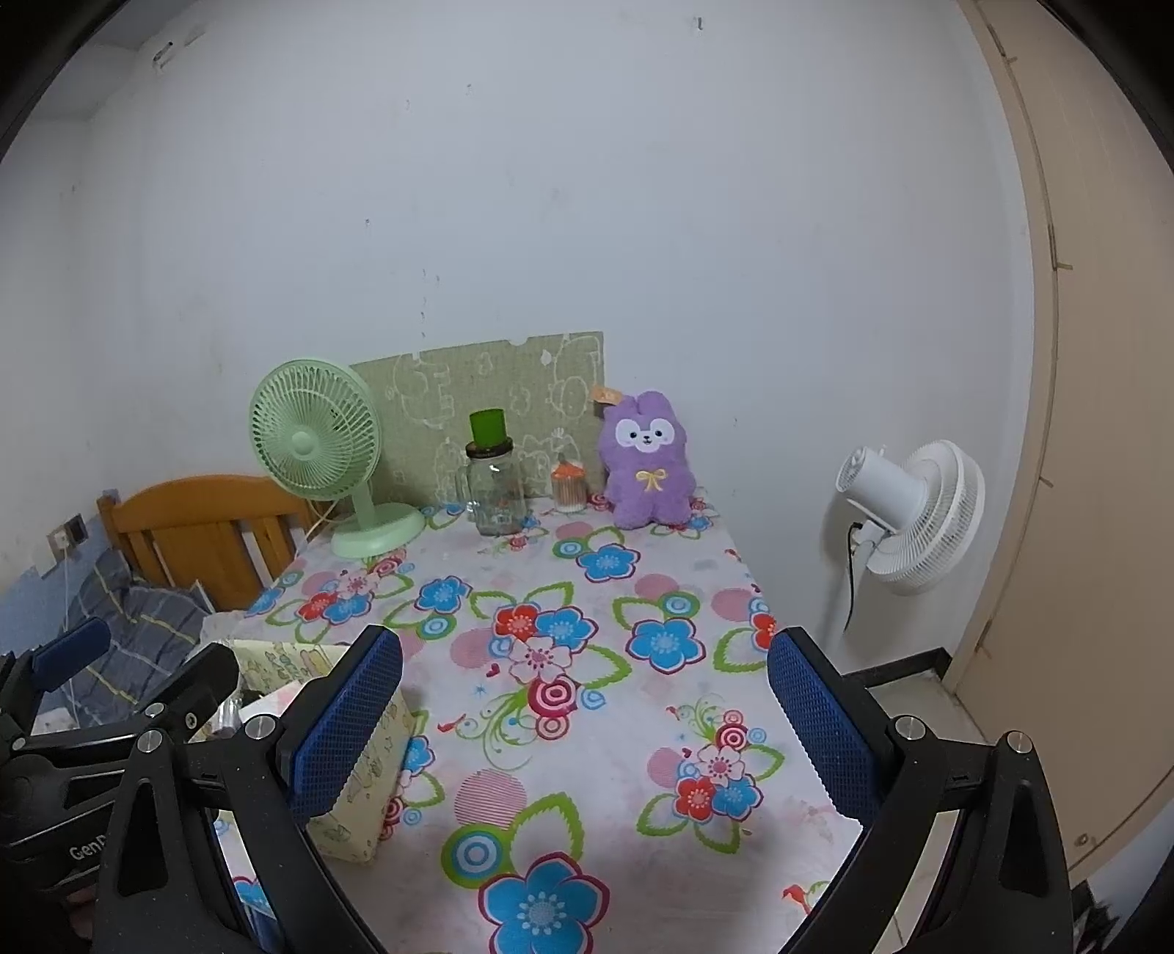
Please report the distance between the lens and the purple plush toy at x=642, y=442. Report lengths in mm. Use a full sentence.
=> The purple plush toy at x=642, y=442 has a depth from the camera of 670 mm.
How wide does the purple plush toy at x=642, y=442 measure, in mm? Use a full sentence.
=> The purple plush toy at x=642, y=442 is approximately 124 mm in width.
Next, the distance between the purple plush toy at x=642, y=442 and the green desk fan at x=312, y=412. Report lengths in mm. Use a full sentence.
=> The direct distance between the purple plush toy at x=642, y=442 and the green desk fan at x=312, y=412 works out to 477 mm.
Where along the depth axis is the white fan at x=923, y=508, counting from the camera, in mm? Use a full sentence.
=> The camera depth at the white fan at x=923, y=508 is 597 mm.
